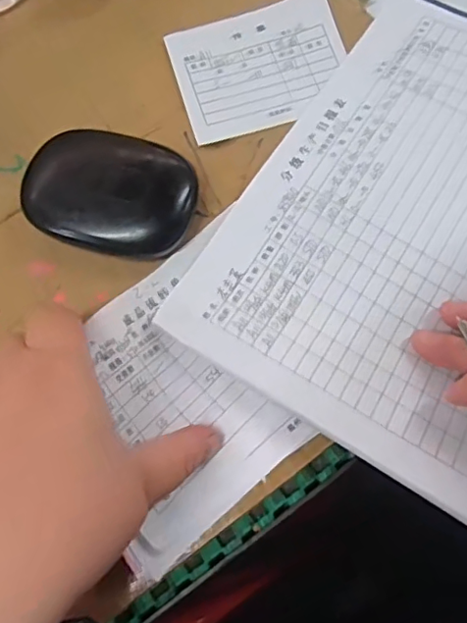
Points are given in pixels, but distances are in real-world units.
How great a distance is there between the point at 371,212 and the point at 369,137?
45 millimetres

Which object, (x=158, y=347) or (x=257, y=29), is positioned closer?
(x=158, y=347)

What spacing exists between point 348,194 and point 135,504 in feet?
0.588

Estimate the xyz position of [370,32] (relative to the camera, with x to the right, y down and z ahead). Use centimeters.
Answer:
(8.5, -17.3, 32.9)

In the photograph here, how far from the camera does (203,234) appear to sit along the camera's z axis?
11.57 inches

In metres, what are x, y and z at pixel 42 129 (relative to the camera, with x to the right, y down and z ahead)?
(-0.111, -0.107, 0.319)

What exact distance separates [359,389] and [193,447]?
79 mm

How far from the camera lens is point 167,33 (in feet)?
1.097

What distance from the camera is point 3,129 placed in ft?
1.050

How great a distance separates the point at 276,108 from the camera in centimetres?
31.7

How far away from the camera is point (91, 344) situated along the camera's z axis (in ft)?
0.836

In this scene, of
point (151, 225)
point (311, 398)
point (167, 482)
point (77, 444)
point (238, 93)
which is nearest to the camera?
point (77, 444)

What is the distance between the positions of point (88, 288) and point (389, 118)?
18.8cm

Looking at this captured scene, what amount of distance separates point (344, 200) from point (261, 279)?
0.200 feet

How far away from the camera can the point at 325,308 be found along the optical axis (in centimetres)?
27.2

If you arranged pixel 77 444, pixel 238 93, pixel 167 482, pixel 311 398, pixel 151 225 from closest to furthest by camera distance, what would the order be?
pixel 77 444 → pixel 167 482 → pixel 311 398 → pixel 151 225 → pixel 238 93

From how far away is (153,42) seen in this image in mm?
333

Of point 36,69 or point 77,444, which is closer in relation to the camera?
point 77,444

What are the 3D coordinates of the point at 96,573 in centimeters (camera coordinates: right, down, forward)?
(-4.4, 8.5, 18.9)

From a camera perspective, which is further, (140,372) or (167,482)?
(140,372)

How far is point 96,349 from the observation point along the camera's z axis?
255 millimetres

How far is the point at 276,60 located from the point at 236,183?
9.0 centimetres

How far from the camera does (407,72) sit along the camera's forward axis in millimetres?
309
